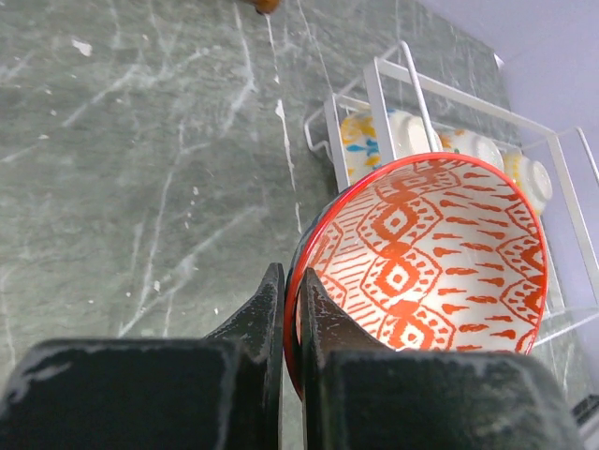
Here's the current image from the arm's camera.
### What's the depth to pixel <312, 144>?
a) 0.193 metres
b) 0.386 metres
b

### Of pixel <504, 18> and pixel <405, 134>, which is a longer way from the camera?
a) pixel <504, 18>
b) pixel <405, 134>
a

### Please estimate how far pixel <405, 134> lies from pixel <504, 18>.
a) 1.046 metres
b) 0.581 metres
b

